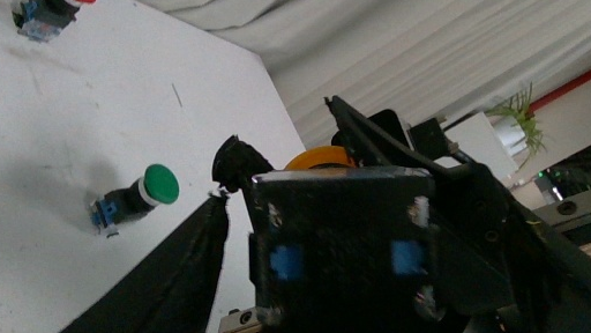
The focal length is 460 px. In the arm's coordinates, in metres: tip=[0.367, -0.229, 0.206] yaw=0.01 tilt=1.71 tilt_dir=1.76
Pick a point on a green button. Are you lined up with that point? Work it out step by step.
Green button: pixel (162, 186)
Where the gripper would land if lowered straight down: (358, 198)
Gap right in the image: about 0.028 m (measured in the arm's xy plane; from this camera angle, the point appears left of the landing spot)
Gap up in the image: about 0.272 m
Image right, in the arm's axes = (cos(yaw), sin(yaw)) = (cos(0.01), sin(0.01)) = (1.000, 0.010)
Image up, in the arm's axes = (-sin(yaw), cos(yaw)) = (-0.010, 1.000)
Move = gap right * image right + gap up * image up = 0.028 * (1.000, 0.010) + 0.272 * (-0.010, 1.000) = (0.025, 0.272) m
Goal = tip + move = (0.367, -0.229) + (0.025, 0.272) = (0.392, 0.043) m
Length of the move = sqrt(0.025^2 + 0.272^2) = 0.273 m
Lined up (within 0.02 m)? 0.273 >= 0.02, so no
